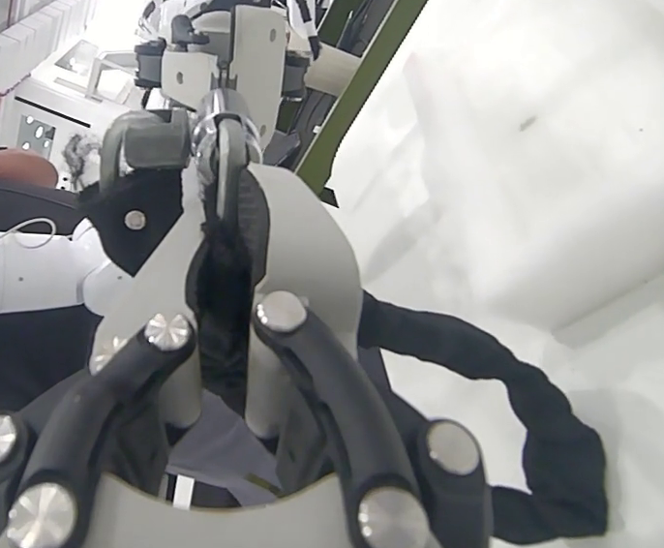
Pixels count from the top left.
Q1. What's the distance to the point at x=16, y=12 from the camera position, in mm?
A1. 4968

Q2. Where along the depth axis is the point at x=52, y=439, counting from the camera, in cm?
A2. 6.7

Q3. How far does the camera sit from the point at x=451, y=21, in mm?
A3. 443

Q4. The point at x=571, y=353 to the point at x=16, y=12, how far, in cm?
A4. 719.6

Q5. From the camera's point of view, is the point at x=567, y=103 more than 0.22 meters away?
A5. yes

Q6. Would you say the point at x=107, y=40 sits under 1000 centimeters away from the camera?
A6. yes

